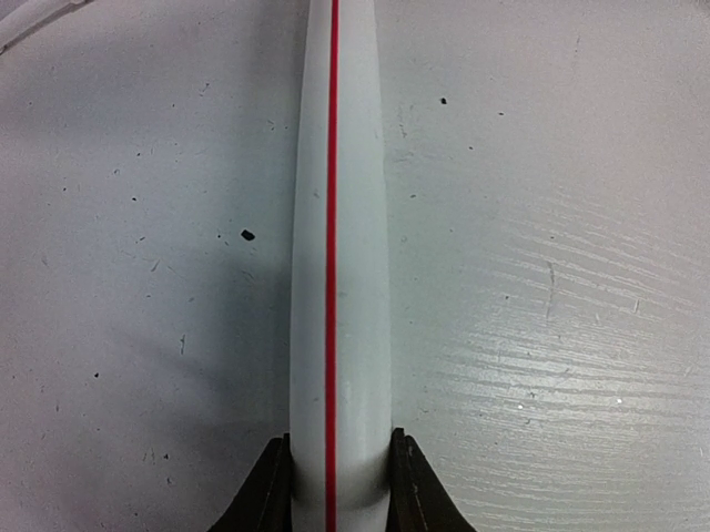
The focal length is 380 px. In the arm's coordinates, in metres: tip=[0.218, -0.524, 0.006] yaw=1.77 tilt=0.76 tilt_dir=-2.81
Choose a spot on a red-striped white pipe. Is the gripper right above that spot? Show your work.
Red-striped white pipe: pixel (341, 388)
Where the gripper would land: (346, 450)
Gap right in the image ≈ 0.001 m
Gap up in the image ≈ 0.017 m
Image right, in the arm's axes = (cos(yaw), sin(yaw)) = (cos(1.77), sin(1.77)) = (-0.198, 0.980)
Image up, in the arm's axes = (-sin(yaw), cos(yaw)) = (-0.980, -0.198)
Move = gap right * image right + gap up * image up = 0.001 * (-0.198, 0.980) + 0.017 * (-0.980, -0.198) = (-0.017, -0.002) m
Target = tip + move = (0.218, -0.524) + (-0.017, -0.002) = (0.201, -0.526) m
Length of the move = sqrt((-0.017)^2 + (-0.002)^2) = 0.017 m
Lined up (within 0.02 m)? 0.017 < 0.02, so yes
